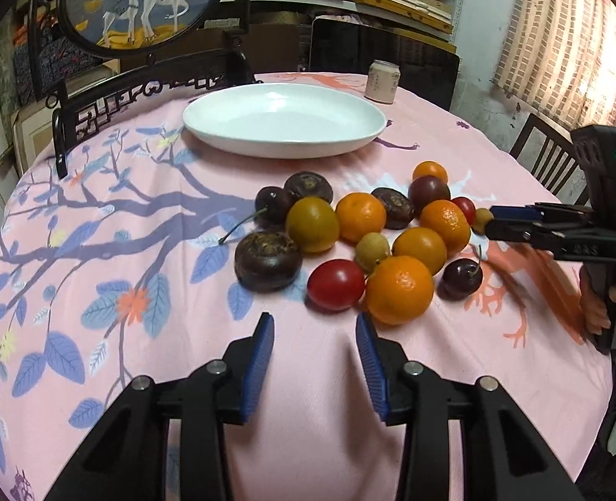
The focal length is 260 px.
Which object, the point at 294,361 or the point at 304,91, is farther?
the point at 304,91

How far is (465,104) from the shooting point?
1.249 m

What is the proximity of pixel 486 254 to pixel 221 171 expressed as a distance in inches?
10.22

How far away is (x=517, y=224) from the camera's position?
0.155m

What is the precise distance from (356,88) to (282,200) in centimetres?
49.8

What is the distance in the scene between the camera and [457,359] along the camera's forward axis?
0.131 meters

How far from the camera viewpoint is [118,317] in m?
0.128

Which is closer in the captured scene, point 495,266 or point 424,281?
point 424,281

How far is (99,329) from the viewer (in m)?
0.119

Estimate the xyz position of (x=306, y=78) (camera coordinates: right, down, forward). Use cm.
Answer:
(-0.5, -41.2, 52.5)

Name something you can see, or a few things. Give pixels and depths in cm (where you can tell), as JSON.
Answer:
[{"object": "wooden chair", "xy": [544, 153]}, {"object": "empty white oval plate", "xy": [283, 120], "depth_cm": 32.3}, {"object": "pale drink can", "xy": [383, 82], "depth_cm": 42.6}]

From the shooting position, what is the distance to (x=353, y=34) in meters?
1.777

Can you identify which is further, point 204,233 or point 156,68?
point 156,68

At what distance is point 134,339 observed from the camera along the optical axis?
12.1cm

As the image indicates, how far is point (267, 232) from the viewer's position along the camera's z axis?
159 mm

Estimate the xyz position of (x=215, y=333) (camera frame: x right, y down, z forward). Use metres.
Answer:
(-0.051, 0.046, 0.132)

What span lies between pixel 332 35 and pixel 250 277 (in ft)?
9.442

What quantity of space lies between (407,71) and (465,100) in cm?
42.2
